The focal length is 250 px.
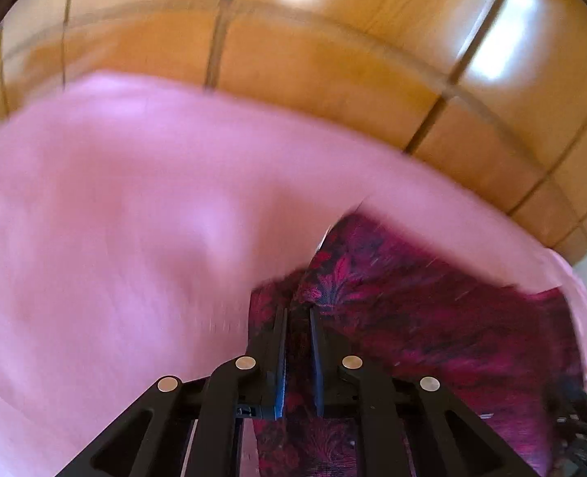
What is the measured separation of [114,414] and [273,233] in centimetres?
16.5

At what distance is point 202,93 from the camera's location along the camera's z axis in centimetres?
32.4

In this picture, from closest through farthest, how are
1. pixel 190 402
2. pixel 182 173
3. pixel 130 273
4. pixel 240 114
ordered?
1. pixel 190 402
2. pixel 130 273
3. pixel 182 173
4. pixel 240 114

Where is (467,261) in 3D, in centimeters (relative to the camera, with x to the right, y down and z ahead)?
(21.9, 2.6, 26.2)

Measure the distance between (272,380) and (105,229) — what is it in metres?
0.157

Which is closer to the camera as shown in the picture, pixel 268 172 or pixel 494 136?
pixel 268 172

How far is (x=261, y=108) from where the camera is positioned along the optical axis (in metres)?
0.330

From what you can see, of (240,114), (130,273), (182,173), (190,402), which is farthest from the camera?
(240,114)

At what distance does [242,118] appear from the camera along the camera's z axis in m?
0.293

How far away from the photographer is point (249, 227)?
185 millimetres

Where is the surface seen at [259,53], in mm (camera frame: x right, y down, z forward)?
(-57, -304, 326)

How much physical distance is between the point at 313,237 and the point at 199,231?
8.9 cm

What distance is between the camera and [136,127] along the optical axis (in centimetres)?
22.8

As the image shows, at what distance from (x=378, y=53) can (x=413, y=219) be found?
0.927 ft

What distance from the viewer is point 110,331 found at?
0.108 meters

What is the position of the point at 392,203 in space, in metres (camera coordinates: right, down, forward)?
(0.113, -0.041, 0.271)

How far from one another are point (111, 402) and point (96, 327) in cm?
4.5

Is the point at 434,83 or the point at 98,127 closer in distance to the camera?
the point at 98,127

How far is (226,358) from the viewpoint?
0.124m

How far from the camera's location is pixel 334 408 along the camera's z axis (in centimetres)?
6.0

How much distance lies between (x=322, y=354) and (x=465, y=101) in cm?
50.2

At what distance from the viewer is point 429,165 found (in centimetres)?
46.3
